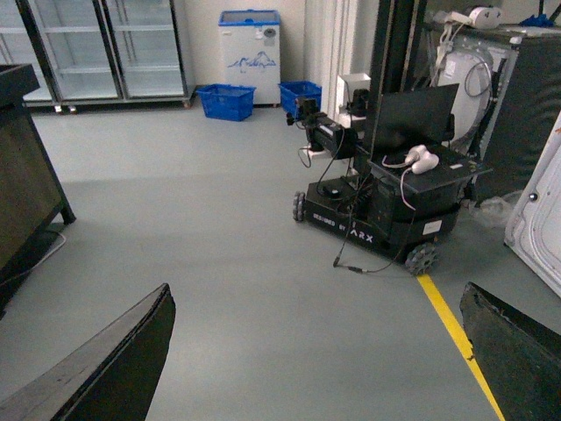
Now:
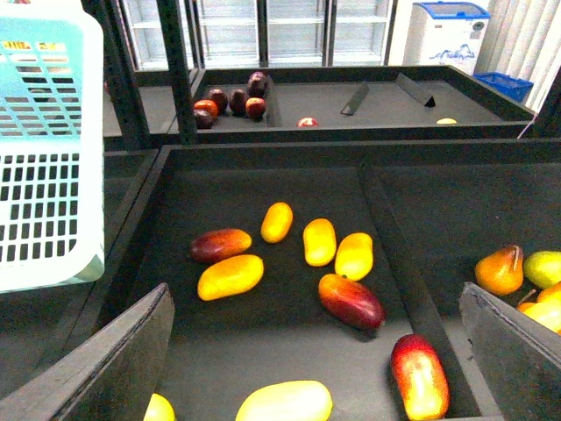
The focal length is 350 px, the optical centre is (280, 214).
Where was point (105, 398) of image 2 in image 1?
on the gripper
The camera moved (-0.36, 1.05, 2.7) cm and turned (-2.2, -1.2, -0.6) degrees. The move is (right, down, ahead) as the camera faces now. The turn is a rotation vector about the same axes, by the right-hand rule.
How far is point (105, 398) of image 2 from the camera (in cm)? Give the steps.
Same point in image 1: it moves with the camera, so can't triangulate
Depth ≈ 6.9 cm
